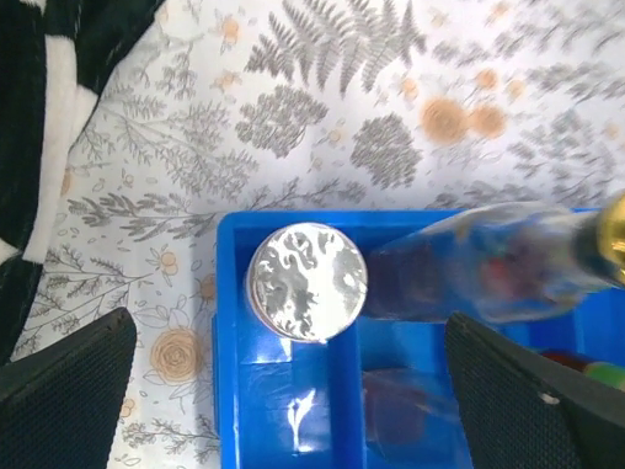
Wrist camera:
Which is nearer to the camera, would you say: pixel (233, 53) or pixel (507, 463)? pixel (507, 463)
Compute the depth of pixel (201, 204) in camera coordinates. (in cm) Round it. approximately 40 cm
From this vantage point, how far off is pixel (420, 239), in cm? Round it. approximately 30 cm
